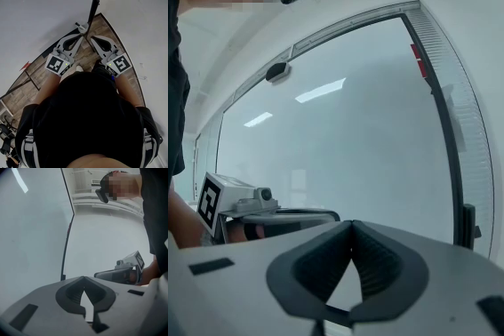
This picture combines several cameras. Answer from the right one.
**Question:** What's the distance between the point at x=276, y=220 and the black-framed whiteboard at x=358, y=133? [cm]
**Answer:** about 26.0 cm

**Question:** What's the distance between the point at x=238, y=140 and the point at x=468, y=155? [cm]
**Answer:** about 93.2 cm

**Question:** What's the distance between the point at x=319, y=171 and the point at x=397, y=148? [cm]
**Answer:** about 21.4 cm

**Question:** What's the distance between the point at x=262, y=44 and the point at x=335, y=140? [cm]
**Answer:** about 211.0 cm

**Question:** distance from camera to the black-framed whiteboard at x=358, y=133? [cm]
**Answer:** about 32.3 cm

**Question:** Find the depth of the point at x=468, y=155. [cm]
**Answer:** about 21.2 cm

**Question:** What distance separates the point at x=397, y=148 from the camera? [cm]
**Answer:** about 27.6 cm

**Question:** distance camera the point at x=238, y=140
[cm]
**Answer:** about 64.9 cm

